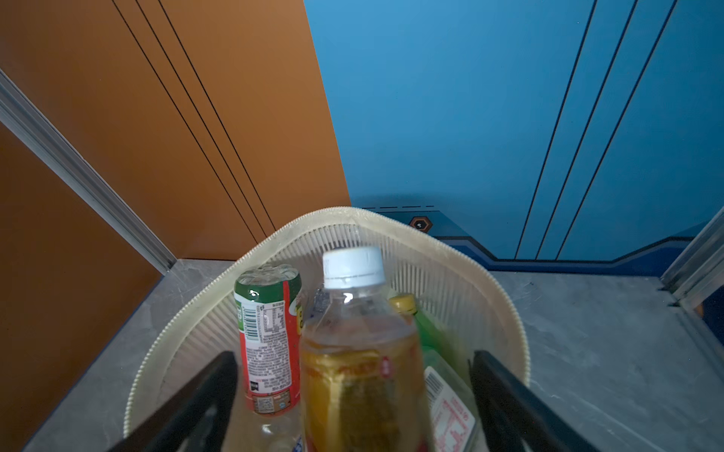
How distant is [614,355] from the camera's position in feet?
1.281

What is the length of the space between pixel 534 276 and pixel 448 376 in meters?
0.403

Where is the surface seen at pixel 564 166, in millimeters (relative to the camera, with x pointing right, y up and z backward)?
(324, 75, -388)

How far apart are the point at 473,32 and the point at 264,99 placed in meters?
0.306

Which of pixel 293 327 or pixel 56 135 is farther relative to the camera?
pixel 56 135

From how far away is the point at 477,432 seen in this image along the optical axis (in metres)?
0.205

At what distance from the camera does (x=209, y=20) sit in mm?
350

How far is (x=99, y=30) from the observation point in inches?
15.17

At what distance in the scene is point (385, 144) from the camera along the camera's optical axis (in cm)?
41.8

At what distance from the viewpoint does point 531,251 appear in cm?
50.4

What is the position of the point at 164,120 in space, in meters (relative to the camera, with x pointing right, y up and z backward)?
(-0.348, 0.170, -0.469)

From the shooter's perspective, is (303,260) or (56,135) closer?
(303,260)

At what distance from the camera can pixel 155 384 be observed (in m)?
0.199

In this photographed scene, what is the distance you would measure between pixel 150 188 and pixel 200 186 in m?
0.145

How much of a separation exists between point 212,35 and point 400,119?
29.3 centimetres

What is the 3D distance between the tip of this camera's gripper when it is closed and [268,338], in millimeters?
154

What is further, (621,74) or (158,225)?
(158,225)

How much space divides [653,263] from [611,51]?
1.318 ft

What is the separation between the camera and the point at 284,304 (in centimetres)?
22.8

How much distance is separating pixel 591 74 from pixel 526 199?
184 millimetres

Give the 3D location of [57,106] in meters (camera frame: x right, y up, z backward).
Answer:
(-0.576, 0.207, -0.493)

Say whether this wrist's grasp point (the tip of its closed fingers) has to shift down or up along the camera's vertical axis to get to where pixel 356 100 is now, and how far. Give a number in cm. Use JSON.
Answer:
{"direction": "up", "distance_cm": 21.8}

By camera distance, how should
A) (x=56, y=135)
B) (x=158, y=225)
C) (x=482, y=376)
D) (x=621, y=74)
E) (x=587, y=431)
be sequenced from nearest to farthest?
(x=482, y=376) → (x=621, y=74) → (x=587, y=431) → (x=56, y=135) → (x=158, y=225)

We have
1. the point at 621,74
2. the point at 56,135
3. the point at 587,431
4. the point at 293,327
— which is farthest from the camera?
the point at 56,135

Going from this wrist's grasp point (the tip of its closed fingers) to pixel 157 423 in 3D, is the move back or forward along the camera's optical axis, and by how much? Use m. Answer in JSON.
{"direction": "back", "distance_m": 0.031}

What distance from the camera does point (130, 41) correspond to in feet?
1.273

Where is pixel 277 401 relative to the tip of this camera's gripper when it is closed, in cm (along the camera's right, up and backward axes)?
(-6.8, -10.6, -13.8)
